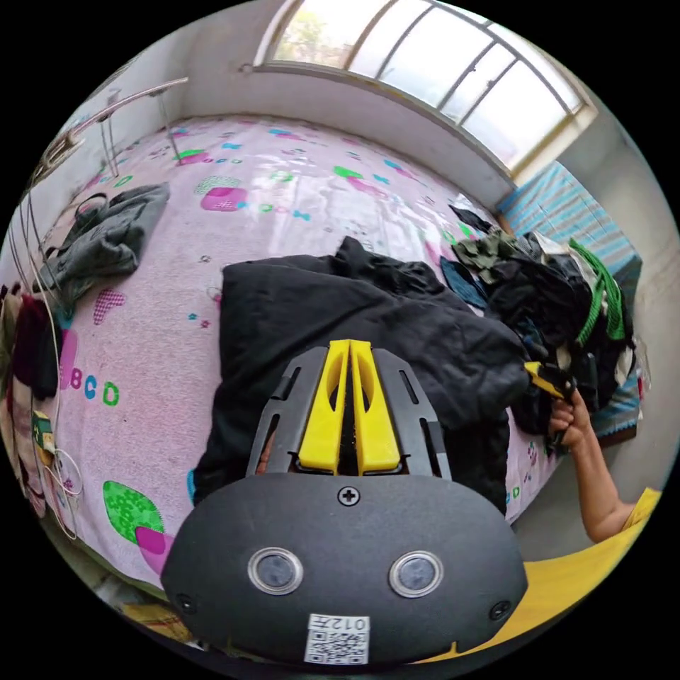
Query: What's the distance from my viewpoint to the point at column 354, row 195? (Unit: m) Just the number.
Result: 0.628
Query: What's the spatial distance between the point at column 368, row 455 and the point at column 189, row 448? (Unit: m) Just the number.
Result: 0.327
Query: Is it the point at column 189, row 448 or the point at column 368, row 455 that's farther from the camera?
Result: point at column 189, row 448
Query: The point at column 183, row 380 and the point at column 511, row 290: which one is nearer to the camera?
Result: point at column 183, row 380
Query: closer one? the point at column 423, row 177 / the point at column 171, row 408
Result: point at column 171, row 408
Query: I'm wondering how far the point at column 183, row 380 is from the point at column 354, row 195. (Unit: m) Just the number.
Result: 0.784
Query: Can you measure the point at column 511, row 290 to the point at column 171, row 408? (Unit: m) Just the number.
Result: 1.071
